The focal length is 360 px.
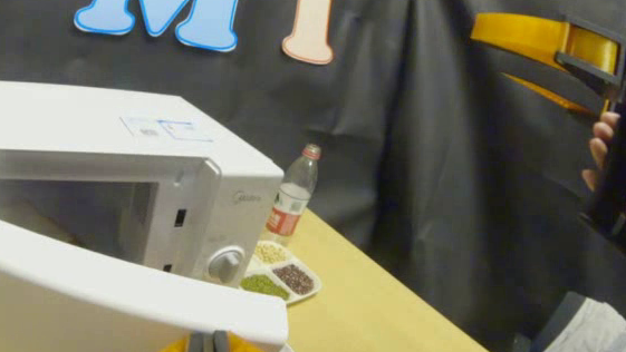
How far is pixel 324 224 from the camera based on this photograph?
0.917 metres

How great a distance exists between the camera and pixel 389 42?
105.5cm

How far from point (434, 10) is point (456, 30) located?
0.097 meters

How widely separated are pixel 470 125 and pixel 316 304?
0.815 meters

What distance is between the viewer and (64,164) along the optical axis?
236mm

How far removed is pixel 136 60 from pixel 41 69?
193mm

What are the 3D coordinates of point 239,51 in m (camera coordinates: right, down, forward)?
(-0.156, -0.328, 0.768)

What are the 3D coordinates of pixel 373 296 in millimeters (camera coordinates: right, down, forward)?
(134, 269, 677)

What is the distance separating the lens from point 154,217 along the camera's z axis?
13.18 inches

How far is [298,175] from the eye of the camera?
2.216ft

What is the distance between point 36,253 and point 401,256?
1.143m

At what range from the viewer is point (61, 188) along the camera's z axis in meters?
0.390

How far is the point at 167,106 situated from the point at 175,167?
0.609ft

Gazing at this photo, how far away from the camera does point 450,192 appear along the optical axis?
1.100 metres

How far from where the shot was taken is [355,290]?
67.7cm

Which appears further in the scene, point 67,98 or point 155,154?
point 67,98

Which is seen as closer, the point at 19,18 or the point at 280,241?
the point at 19,18

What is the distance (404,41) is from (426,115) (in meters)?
0.281

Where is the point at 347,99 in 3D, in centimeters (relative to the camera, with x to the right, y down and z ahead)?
(11.2, -25.4, 104.6)

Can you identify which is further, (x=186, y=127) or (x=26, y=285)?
(x=186, y=127)

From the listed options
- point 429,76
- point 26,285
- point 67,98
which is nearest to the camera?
point 26,285

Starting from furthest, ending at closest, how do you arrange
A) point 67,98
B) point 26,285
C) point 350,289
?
point 350,289
point 67,98
point 26,285

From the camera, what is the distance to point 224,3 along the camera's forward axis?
0.680 metres
